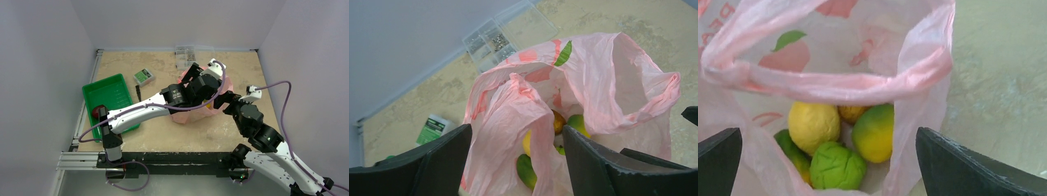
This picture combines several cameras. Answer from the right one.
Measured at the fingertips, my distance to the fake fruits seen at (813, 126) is 24.5 cm.
